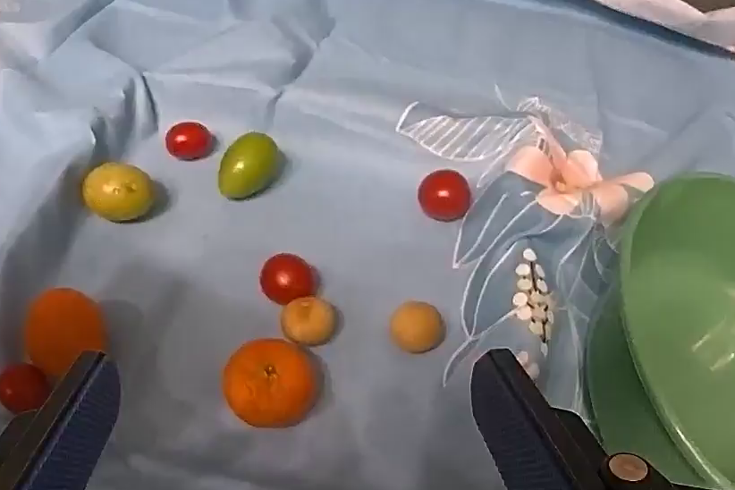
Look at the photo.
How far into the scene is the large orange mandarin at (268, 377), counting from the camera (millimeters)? roughly 233 mm
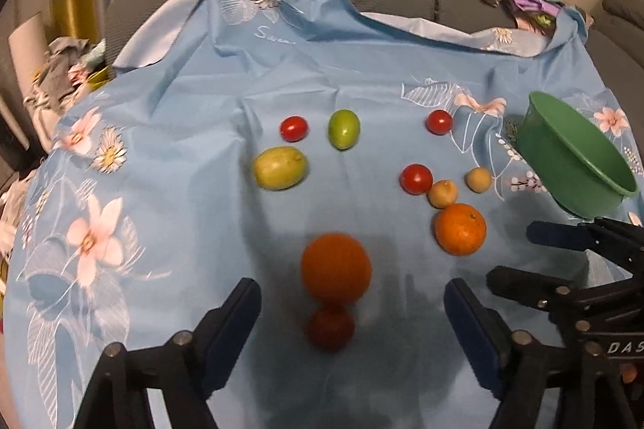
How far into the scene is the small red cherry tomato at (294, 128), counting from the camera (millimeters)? roughly 249 mm
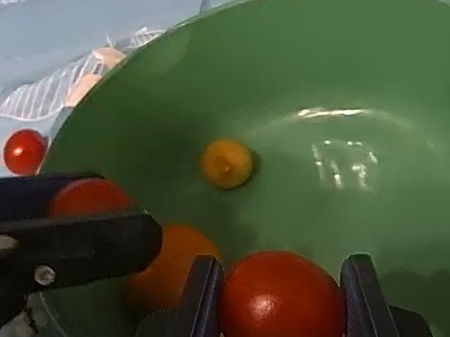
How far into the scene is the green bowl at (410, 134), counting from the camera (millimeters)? roughly 253 mm
